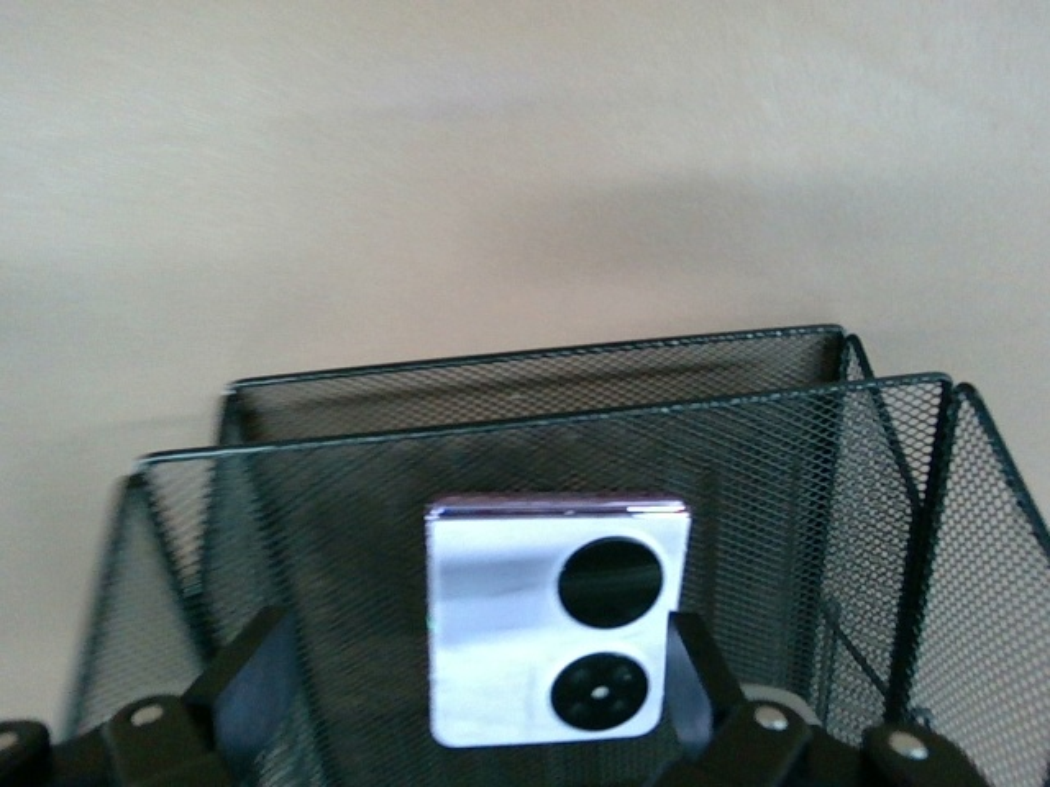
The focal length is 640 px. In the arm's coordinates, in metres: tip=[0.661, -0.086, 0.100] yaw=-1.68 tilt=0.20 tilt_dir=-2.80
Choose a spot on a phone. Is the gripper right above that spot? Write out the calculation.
Phone: pixel (552, 589)
Where the gripper would land: (484, 588)
Error right in the picture ≈ 0.019 m
Error up in the picture ≈ -0.001 m
Picture right, in the arm's axes = (cos(yaw), sin(yaw)) = (cos(-1.68), sin(-1.68)) = (-0.109, -0.994)
Picture up, in the arm's axes = (-sin(yaw), cos(yaw)) = (0.994, -0.109)
Move = error right * picture right + error up * picture up = 0.019 * (-0.109, -0.994) + (-0.001) * (0.994, -0.109) = (-0.003, -0.019) m
Goal = tip + move = (0.661, -0.086) + (-0.003, -0.019) = (0.658, -0.105) m
Length of the move = sqrt((-0.003)^2 + (-0.019)^2) = 0.019 m
Lined up (within 0.02 m)? 0.019 < 0.02, so yes
